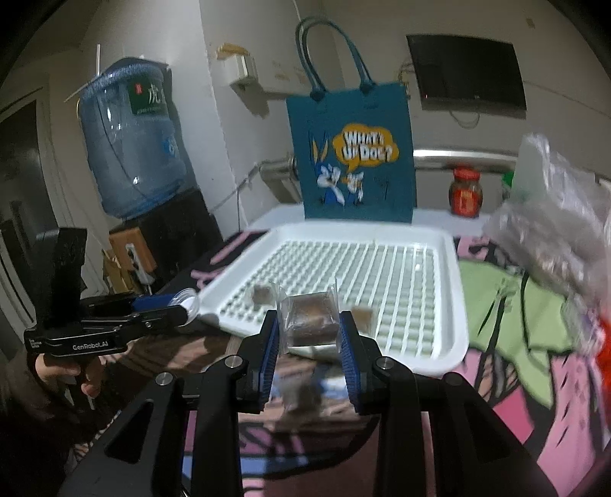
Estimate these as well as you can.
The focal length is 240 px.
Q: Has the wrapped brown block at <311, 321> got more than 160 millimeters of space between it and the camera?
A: Nope
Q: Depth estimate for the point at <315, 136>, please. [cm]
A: Around 48.0 centimeters
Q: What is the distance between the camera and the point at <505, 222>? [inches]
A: Around 11.1 inches
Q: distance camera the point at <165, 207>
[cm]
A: Around 49.5 centimeters
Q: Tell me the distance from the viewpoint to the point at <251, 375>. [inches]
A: Around 2.9 inches
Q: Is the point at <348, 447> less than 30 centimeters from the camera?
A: Yep
